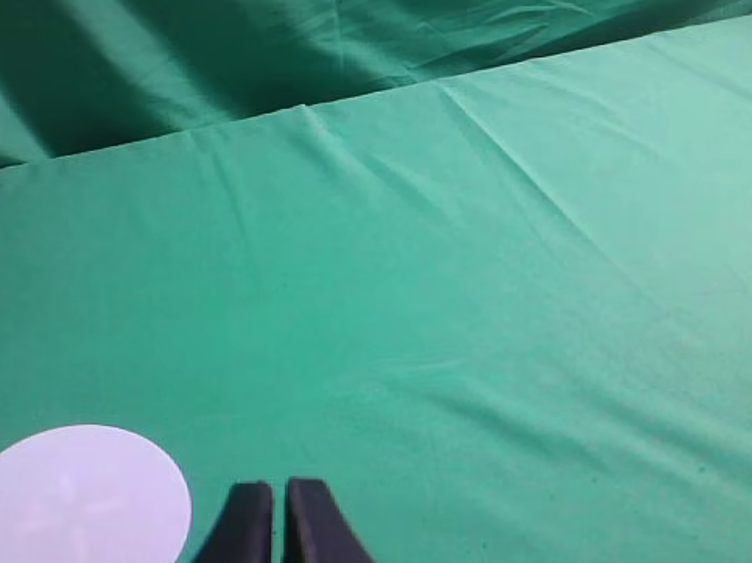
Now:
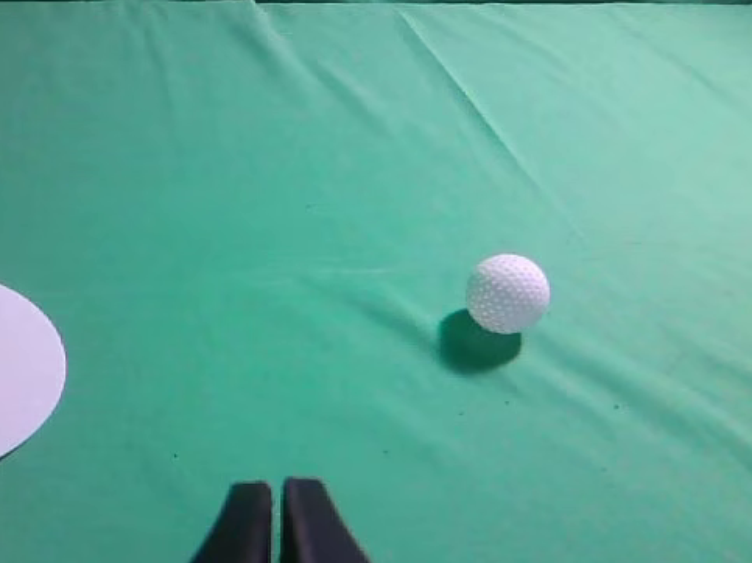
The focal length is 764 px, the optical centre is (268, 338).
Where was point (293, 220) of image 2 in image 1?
[368, 323]
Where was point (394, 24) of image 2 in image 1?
[439, 101]
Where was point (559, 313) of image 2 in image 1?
[634, 379]
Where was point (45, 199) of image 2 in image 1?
[150, 340]
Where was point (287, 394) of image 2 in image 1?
[385, 499]
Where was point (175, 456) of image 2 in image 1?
out of view
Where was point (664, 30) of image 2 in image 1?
[709, 53]
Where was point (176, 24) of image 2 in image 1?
[238, 143]
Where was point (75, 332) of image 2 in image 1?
[192, 464]
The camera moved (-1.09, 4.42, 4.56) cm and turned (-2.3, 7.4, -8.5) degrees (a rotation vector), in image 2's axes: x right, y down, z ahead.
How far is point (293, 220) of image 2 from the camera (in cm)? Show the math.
Same point in image 1: (368, 323)
Lens distortion: small
Without the rotation = (368, 323) rotated by (2.3, -7.4, 8.5) degrees = (273, 300)
Shift in y = 300 − 220 = 80 px
Pixels from centre = 300 − 338 = -38 px
Depth = (focal length × move down − pixels from centre × move ahead) ÷ shift = (764 × 4.42 − (-38) × 4.56) ÷ 80 = (3376.88 − (-173.28)) ÷ 80 = 3550.16 ÷ 80 = 44.4 cm
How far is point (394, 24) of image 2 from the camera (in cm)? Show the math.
Same point in image 1: (439, 101)
Lens distortion: small
Without the rotation = (439, 101) rotated by (2.3, -7.4, 8.5) degrees = (374, 93)
Shift in y = 93 − 24 = 69 px
Pixels from centre = 93 − 338 = -245 px
Depth = (focal length × move down − pixels from centre × move ahead) ÷ shift = (764 × 4.42 − (-245) × 4.56) ÷ 69 = (3376.88 − (-1117.2)) ÷ 69 = 4494.08 ÷ 69 = 65.1 cm
